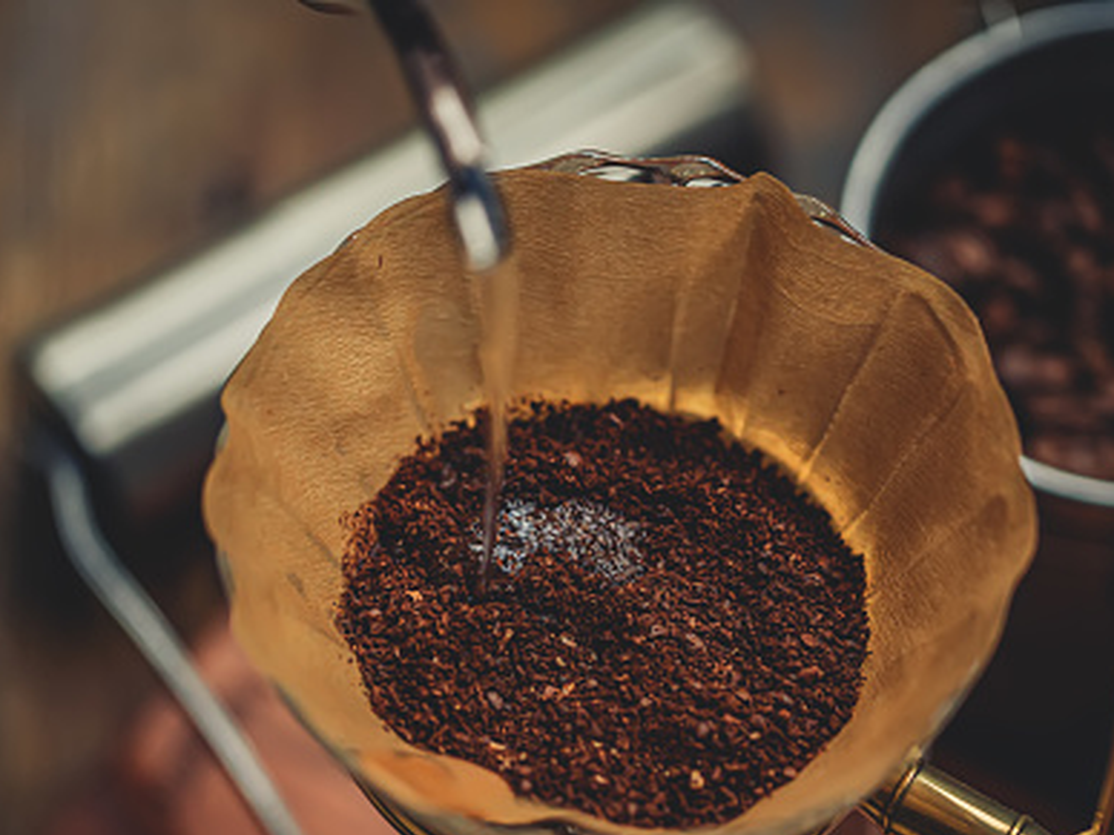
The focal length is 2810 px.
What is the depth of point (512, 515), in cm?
40.5
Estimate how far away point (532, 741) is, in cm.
38.2
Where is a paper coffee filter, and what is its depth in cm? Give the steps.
Location: (664, 348)
Endpoints: (222, 451), (1014, 463)
Span in pixels = sqrt((1014 - 222)^2 + (463 - 451)^2) = 792 px
Actual span: about 11.3 cm
Distance from the camera = focal length * actual span / span in pixels = 2810 * 11.3 / 792 = 40.1 cm
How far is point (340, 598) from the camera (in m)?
0.397
